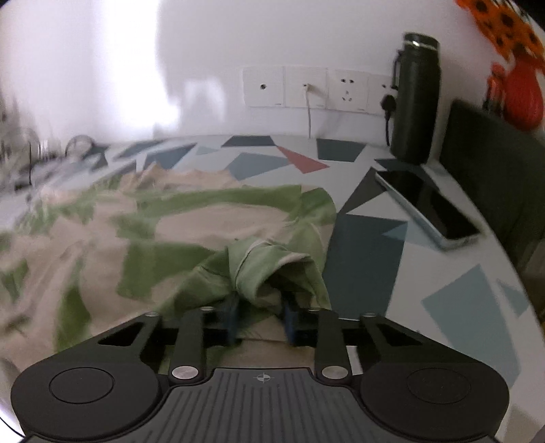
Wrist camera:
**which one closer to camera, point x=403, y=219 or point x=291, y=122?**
point x=403, y=219

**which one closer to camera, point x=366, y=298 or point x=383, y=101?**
point x=366, y=298

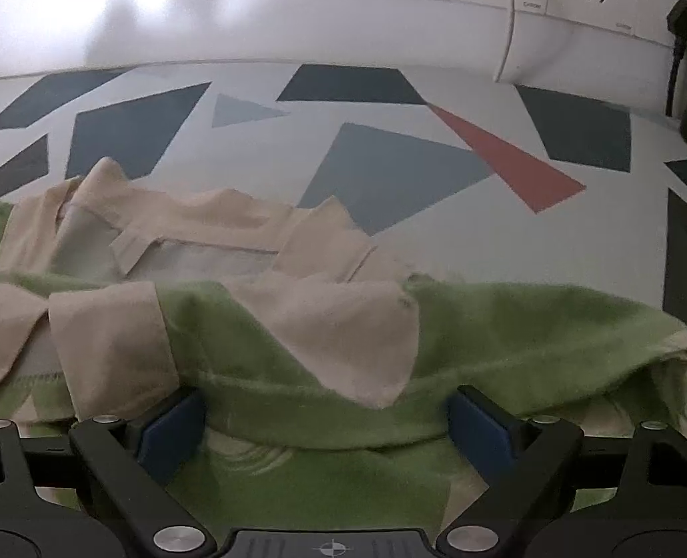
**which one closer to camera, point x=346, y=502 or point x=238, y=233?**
point x=346, y=502

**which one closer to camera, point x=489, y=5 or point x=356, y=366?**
point x=356, y=366

